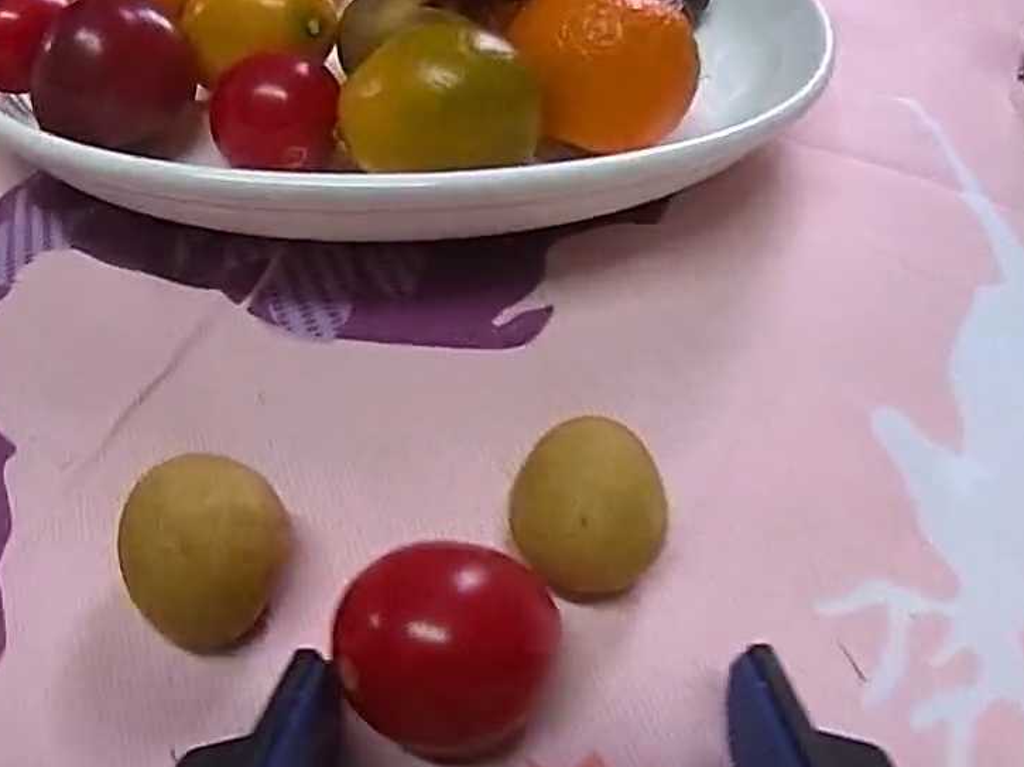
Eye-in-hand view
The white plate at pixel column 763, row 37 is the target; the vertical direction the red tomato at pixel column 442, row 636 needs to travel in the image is up.
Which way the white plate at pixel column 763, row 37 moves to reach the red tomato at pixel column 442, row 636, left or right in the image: left.
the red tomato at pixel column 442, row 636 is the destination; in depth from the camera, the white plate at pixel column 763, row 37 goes closer
